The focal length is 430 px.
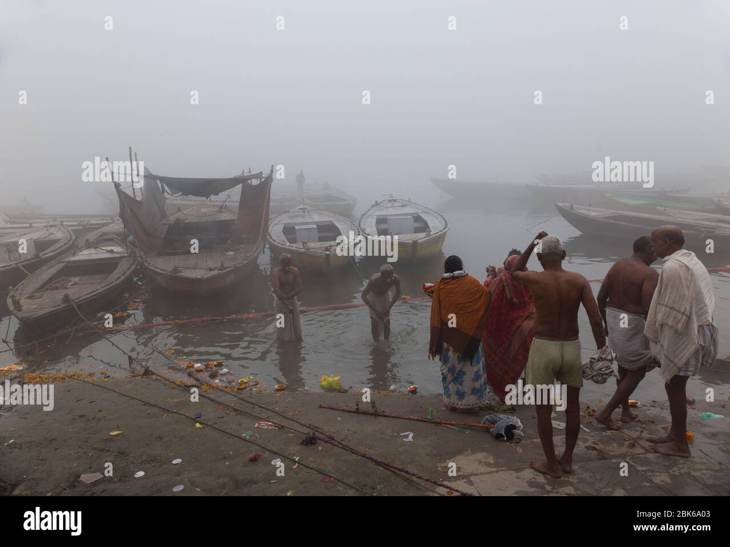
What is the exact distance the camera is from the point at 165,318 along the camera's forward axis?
420 inches

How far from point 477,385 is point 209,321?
7.35 m

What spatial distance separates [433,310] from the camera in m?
4.64

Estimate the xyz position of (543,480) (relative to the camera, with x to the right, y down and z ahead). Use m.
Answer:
(1.37, 1.60, 3.31)

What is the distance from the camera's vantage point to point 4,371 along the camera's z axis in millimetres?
7443

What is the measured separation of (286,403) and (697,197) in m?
30.5

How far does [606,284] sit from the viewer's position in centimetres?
424

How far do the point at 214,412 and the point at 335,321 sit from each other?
514 centimetres

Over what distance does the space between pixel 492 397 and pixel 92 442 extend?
4.29 m

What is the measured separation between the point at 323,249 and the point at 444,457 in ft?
33.6

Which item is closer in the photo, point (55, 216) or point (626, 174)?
point (55, 216)

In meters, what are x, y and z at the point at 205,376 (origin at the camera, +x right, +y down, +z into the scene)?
(-2.56, 1.66, 6.93)

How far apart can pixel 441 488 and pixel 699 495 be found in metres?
1.84

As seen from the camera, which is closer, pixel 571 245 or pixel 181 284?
pixel 181 284

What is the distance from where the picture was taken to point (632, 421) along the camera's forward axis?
173 inches

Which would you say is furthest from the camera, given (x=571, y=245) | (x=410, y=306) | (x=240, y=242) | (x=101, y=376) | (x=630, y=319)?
(x=571, y=245)

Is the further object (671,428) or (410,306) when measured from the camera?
(410,306)

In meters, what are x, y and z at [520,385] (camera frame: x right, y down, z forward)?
(1.82, 1.31, 5.03)

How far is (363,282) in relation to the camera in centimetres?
1423

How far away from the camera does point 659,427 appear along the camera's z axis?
4.26 meters

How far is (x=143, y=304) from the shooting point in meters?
11.7

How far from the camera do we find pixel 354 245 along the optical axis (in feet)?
46.9

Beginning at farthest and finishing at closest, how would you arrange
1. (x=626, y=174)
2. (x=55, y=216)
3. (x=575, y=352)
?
(x=626, y=174) > (x=55, y=216) > (x=575, y=352)
